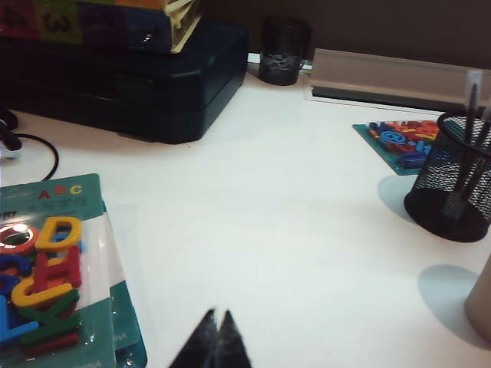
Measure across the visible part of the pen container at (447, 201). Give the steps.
Physical span ≈ 12.1 cm
Edges: (439, 235), (478, 118)
Apparent span = √((478 - 439)² + (235 - 118)²) = 123 px
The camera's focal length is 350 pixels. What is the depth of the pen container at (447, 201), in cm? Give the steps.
Distance = focal length × physical span / apparent span = 350 × 12.1 / 123 = 34.4 cm
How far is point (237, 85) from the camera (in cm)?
56.8
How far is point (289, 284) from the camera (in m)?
0.28
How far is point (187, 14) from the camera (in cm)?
47.5
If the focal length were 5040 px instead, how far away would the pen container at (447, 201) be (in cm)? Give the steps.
Distance = focal length × physical span / apparent span = 5040 × 12.1 / 123 = 495.8 cm
